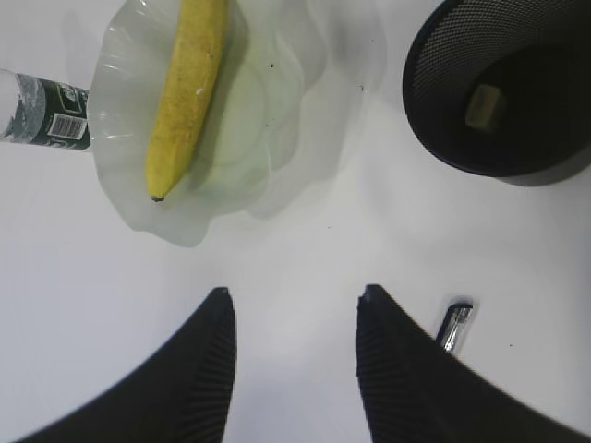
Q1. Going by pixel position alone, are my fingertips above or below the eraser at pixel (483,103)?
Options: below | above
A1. below

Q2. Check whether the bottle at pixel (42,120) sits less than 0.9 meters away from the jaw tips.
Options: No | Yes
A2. Yes

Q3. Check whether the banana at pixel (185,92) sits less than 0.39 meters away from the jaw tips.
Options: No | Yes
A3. Yes

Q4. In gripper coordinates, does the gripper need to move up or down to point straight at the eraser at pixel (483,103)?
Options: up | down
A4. up

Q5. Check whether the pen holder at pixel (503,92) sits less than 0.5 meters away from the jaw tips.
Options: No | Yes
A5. Yes

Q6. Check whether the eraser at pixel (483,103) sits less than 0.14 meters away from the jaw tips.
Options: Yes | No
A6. No

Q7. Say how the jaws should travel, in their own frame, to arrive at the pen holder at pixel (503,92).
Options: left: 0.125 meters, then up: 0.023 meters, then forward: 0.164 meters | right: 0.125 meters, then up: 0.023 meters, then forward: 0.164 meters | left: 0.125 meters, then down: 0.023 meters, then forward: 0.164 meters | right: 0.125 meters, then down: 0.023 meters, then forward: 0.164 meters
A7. right: 0.125 meters, then up: 0.023 meters, then forward: 0.164 meters

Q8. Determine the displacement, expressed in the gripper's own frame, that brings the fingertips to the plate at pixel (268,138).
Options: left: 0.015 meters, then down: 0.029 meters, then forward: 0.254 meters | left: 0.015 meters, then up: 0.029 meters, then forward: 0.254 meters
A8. left: 0.015 meters, then down: 0.029 meters, then forward: 0.254 meters

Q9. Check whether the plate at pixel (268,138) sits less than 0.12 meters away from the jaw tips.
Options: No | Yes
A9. No

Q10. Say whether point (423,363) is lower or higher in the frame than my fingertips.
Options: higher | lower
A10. lower

